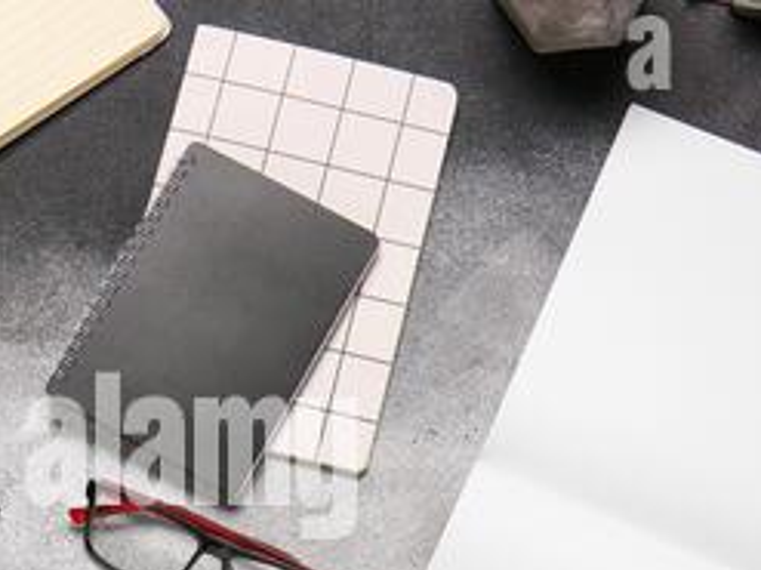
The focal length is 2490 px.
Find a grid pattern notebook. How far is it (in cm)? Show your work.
Location: (340, 171)
Opposite edges: (297, 47), (368, 466)
Span in the image = sqrt((368 - 297)**2 + (466 - 47)**2) = 425 px
Actual span ~ 20.5 cm
Depth = focal length * actual span / span in the image = 2490 * 20.5 / 425 = 120.1 cm
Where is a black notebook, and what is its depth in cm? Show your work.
Location: (214, 318)
Opposite edges: (146, 448), (288, 189)
Span in the image = sqrt((288 - 146)**2 + (448 - 189)**2) = 295 px
Actual span ~ 13.9 cm
Depth = focal length * actual span / span in the image = 2490 * 13.9 / 295 = 117.3 cm
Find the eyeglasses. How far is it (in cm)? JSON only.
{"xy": [241, 568], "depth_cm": 116.6}
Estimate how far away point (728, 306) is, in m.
1.176
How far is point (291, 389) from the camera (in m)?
1.166
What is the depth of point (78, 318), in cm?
119.0
